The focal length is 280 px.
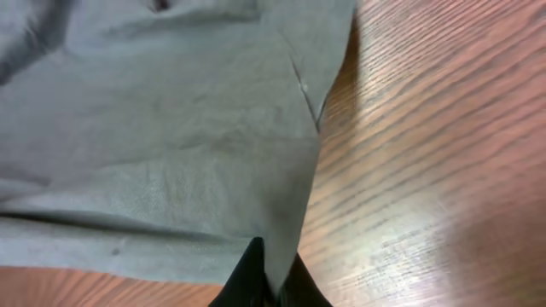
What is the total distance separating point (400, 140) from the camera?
20.0cm

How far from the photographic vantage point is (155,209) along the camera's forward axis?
256 mm

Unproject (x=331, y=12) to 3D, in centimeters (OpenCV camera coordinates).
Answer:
(4.5, -10.3, 20.2)

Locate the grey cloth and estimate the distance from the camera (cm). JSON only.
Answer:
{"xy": [171, 146], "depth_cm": 24.7}

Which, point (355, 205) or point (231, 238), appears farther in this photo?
point (231, 238)

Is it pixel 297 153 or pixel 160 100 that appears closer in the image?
pixel 297 153

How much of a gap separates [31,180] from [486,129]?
0.425m

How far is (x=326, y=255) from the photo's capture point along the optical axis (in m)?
0.230

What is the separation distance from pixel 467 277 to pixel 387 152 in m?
0.107

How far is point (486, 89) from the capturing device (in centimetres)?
18.0

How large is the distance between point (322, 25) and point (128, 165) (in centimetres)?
21.2

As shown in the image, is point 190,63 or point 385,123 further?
point 190,63

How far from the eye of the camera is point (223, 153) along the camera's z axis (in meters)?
0.233

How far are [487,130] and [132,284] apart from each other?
35.5cm

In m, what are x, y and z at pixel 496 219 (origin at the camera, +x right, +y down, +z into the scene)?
(0.155, 0.046, 0.188)

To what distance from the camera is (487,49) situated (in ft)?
0.579

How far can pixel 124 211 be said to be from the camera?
0.267m

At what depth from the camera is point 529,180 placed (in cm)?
17.9
